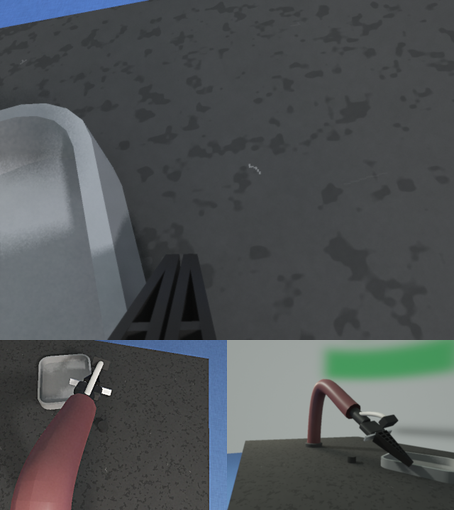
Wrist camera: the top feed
Operator: Is the point at (121,260) more in the foreground than the point at (122,190)? Answer yes or no.
Robot: Yes.
Operator: The point at (12,215) — depth?
Robot: I'd estimate 171 millimetres.
Operator: Would you say the point at (276,268) sits under 63 millimetres away from the camera? Answer yes or no.
Robot: No.
